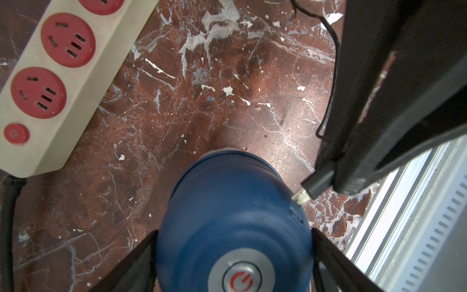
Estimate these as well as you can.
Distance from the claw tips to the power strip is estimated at 168 mm.
